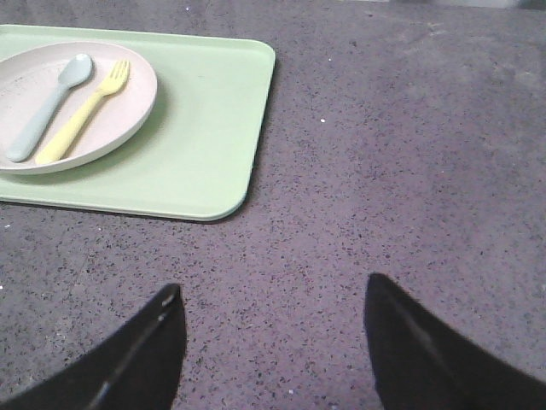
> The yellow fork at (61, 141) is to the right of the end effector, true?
No
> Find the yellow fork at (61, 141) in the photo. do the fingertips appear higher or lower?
Lower
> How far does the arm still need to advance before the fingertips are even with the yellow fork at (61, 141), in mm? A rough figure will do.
Around 301 millimeters
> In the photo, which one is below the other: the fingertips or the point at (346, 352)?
The point at (346, 352)
